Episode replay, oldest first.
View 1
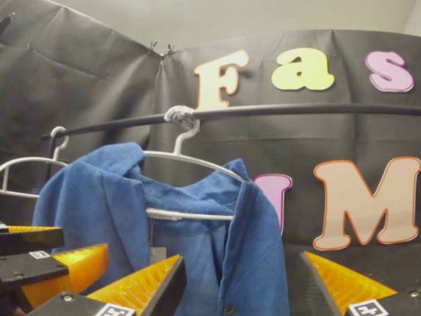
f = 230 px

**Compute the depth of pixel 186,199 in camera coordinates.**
~36.2 centimetres

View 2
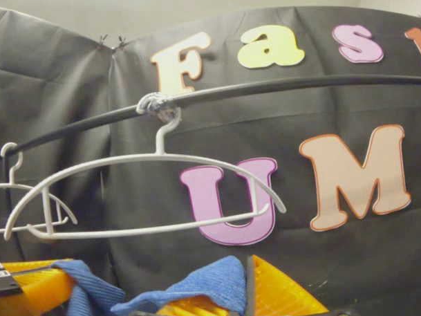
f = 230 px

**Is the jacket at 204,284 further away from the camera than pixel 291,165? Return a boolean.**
false

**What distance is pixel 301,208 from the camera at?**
~57.4 centimetres

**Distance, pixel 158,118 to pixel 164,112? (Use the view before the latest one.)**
~60.4 centimetres

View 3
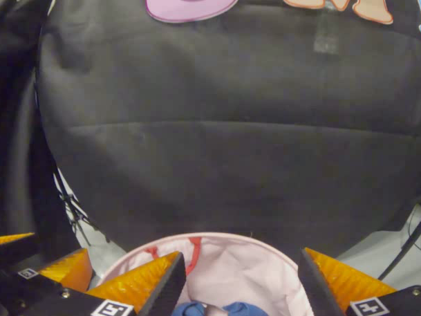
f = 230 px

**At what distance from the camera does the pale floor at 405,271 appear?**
~65.4 centimetres

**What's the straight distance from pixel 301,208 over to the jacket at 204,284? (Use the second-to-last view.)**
~55.3 centimetres

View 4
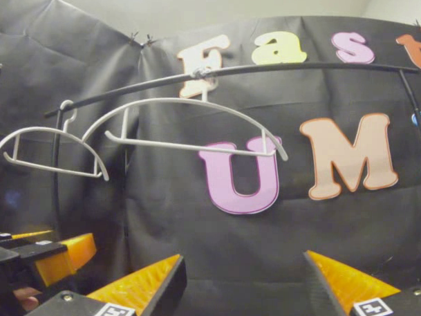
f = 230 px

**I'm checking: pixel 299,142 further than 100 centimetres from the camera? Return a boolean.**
false

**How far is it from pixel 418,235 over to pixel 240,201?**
~73.2 centimetres

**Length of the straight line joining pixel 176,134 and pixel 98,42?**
~63.5 centimetres

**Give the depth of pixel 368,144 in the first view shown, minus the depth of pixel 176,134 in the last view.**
-33.5 centimetres

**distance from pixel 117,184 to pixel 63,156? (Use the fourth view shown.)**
~25.7 centimetres

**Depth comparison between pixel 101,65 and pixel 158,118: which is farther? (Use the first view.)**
pixel 101,65

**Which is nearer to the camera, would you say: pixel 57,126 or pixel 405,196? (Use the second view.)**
pixel 405,196

